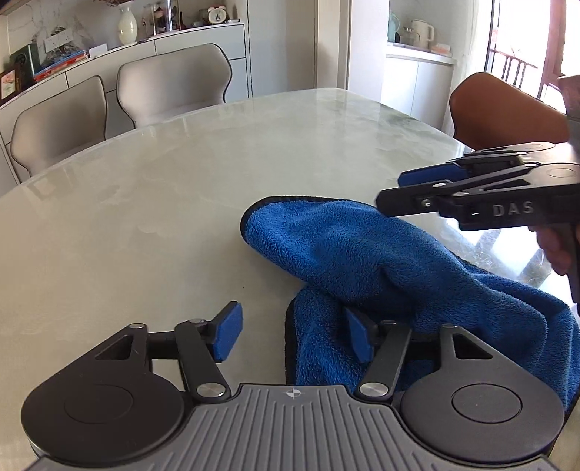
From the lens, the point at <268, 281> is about 20.5 centimetres away.
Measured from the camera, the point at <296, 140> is 38.6 centimetres away.
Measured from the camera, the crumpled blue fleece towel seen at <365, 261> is 15.4 centimetres away.
